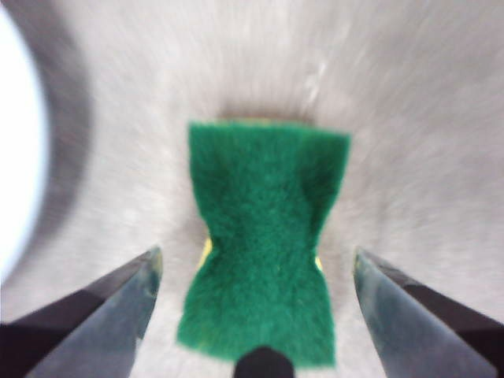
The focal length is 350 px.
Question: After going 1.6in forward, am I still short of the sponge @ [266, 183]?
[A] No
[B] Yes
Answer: [A]

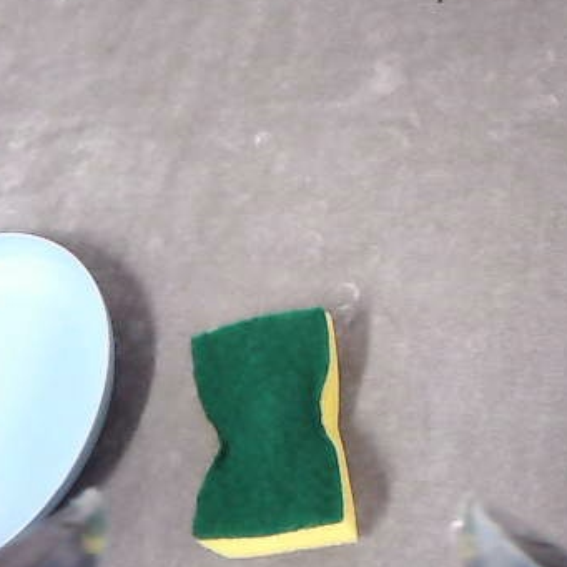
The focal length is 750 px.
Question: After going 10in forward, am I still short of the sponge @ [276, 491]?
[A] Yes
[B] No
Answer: [B]

